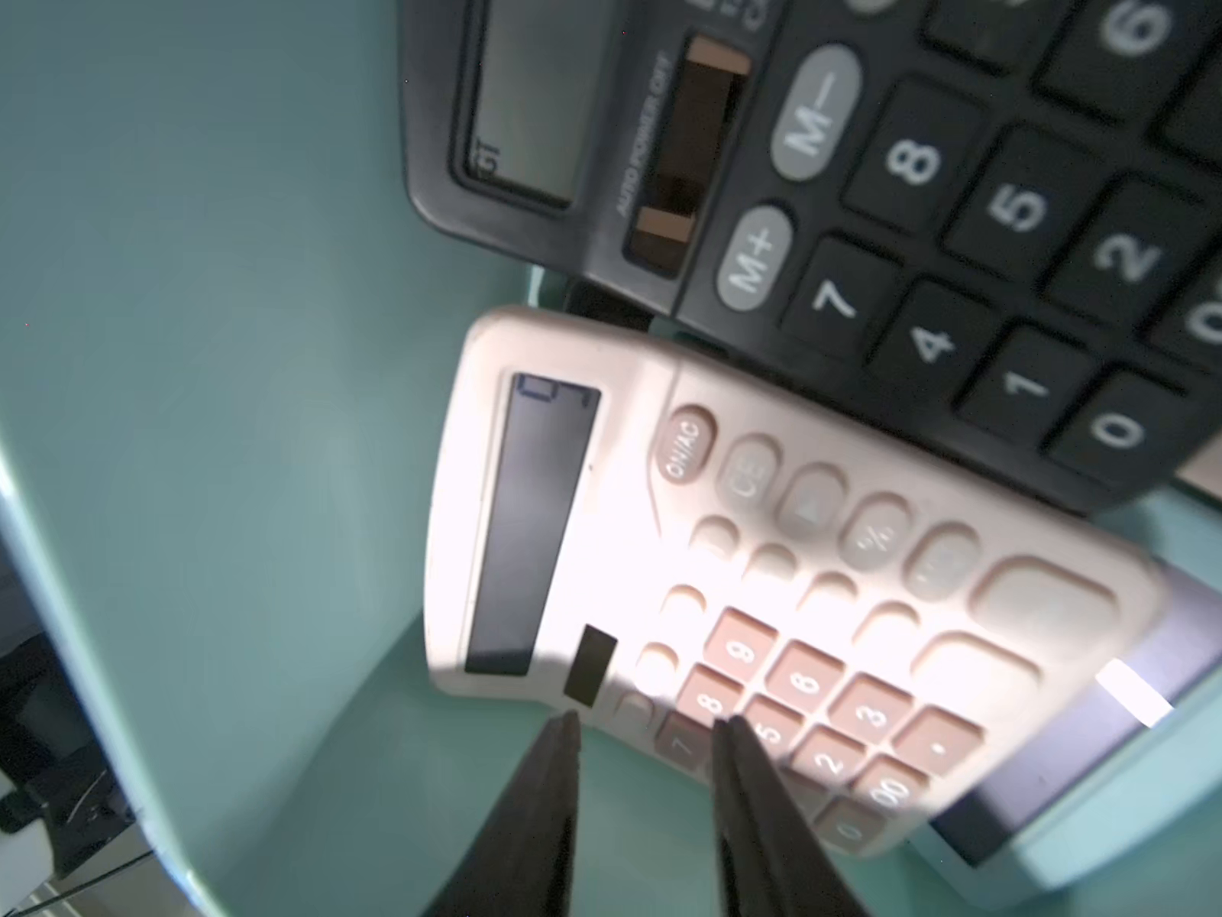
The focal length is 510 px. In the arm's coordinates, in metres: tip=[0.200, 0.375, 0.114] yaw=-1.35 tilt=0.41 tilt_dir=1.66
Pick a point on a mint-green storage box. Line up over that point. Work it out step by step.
Mint-green storage box: pixel (177, 397)
Where the gripper would land: (710, 619)
Error right in the image: about -0.069 m
Error up in the image: about 0.059 m
Image right, in the arm's axes = (cos(yaw), sin(yaw)) = (cos(-1.35), sin(-1.35)) = (0.219, -0.976)
Image up, in the arm's axes = (-sin(yaw), cos(yaw)) = (0.976, 0.219)
Move = error right * image right + error up * image up = -0.069 * (0.219, -0.976) + 0.059 * (0.976, 0.219) = (0.042, 0.080) m
New position = tip + move = (0.200, 0.375) + (0.042, 0.080) = (0.242, 0.455) m
Length of the move = sqrt(0.042^2 + 0.080^2) = 0.090 m
Lined up to begin with (within 0.02 m)? 0.090 >= 0.02, so no
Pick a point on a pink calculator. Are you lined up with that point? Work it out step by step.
Pink calculator: pixel (811, 596)
Where the gripper would land: (710, 619)
Error right in the image: about 0.022 m
Error up in the image: about 0.011 m
Image right, in the arm's axes = (cos(yaw), sin(yaw)) = (cos(-1.35), sin(-1.35)) = (0.219, -0.976)
Image up, in the arm's axes = (-sin(yaw), cos(yaw)) = (0.976, 0.219)
Move = error right * image right + error up * image up = 0.022 * (0.219, -0.976) + 0.011 * (0.976, 0.219) = (0.016, -0.019) m
New position = tip + move = (0.200, 0.375) + (0.016, -0.019) = (0.216, 0.356) m
Length of the move = sqrt(0.016^2 + (-0.019)^2) = 0.025 m
Lined up (within 0.02 m)? 0.025 >= 0.02, so no
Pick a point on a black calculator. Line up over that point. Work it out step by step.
Black calculator: pixel (1050, 238)
Where the gripper would land: (710, 619)
Error right in the image: about 0.048 m
Error up in the image: about 0.081 m
Image right, in the arm's axes = (cos(yaw), sin(yaw)) = (cos(-1.35), sin(-1.35)) = (0.219, -0.976)
Image up, in the arm's axes = (-sin(yaw), cos(yaw)) = (0.976, 0.219)
Move = error right * image right + error up * image up = 0.048 * (0.219, -0.976) + 0.081 * (0.976, 0.219) = (0.090, -0.029) m
New position = tip + move = (0.200, 0.375) + (0.090, -0.029) = (0.290, 0.346) m
Length of the move = sqrt(0.090^2 + (-0.029)^2) = 0.095 m
Lined up to begin with (within 0.02 m)? 0.095 >= 0.02, so no
